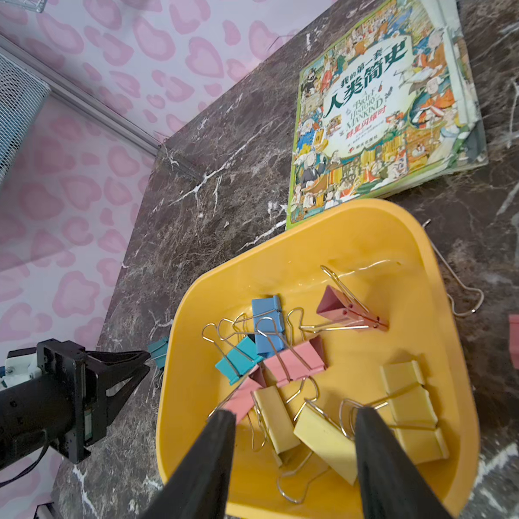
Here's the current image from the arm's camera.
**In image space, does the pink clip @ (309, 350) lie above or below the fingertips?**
above

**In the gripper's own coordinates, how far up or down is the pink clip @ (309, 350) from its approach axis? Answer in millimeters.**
down by 75 mm

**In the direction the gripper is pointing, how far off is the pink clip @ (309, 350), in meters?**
approx. 0.114 m

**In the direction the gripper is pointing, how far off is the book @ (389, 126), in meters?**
approx. 0.222 m

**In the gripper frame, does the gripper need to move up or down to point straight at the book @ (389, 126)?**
up

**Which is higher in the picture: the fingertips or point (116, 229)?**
point (116, 229)

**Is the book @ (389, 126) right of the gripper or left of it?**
right

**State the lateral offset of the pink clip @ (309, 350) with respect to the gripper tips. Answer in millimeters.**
right by 14 mm

